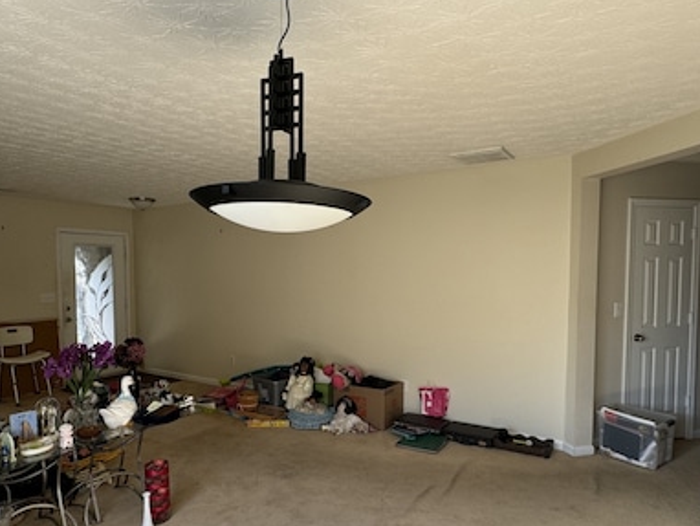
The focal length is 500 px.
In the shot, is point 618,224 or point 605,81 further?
point 618,224

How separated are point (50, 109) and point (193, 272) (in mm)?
3846

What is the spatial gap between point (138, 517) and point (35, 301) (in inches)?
165

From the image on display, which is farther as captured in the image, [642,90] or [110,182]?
[110,182]

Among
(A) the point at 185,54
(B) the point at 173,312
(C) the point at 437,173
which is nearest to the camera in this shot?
(A) the point at 185,54

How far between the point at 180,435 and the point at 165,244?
3.19 metres

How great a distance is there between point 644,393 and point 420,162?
8.77 feet

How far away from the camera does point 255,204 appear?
1400mm

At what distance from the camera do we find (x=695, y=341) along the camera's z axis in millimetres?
4263

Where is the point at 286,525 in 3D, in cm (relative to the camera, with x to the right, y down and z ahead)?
(-37, 152, 276)

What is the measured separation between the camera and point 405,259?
4.77 metres

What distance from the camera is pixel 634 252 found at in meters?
4.14

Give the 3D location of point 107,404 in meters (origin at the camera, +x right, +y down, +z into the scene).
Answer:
(-1.52, 0.89, 3.01)

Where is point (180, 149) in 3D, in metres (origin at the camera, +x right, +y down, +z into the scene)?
(-1.26, -0.82, 3.72)

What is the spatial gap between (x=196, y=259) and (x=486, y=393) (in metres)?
4.03

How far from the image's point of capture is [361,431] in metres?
4.40

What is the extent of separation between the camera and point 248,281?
19.7 ft

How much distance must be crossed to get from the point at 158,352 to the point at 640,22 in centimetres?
662

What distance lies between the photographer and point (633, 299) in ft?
13.6

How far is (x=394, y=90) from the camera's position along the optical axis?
258 cm

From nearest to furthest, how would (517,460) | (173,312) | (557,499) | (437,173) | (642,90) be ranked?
(642,90) → (557,499) → (517,460) → (437,173) → (173,312)

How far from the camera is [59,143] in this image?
353cm

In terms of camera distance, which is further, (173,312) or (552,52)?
(173,312)
